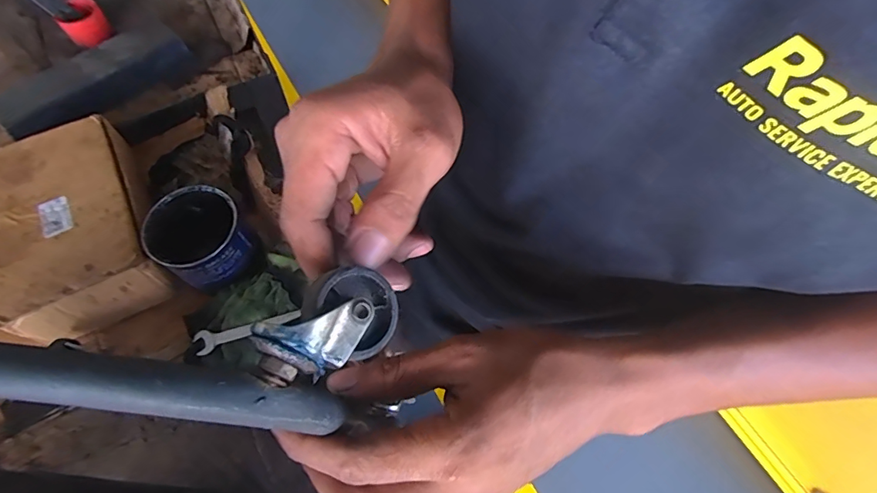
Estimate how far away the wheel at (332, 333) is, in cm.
18.5
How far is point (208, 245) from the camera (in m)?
0.492
